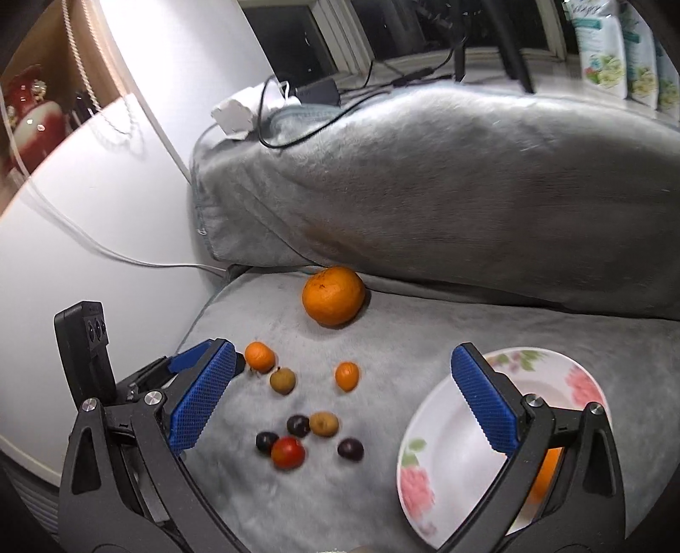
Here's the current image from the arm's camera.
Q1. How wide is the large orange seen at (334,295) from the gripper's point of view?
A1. approximately 7.1 cm

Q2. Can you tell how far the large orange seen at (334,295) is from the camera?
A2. approximately 27.5 cm

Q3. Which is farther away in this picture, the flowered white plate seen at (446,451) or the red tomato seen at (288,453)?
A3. the red tomato

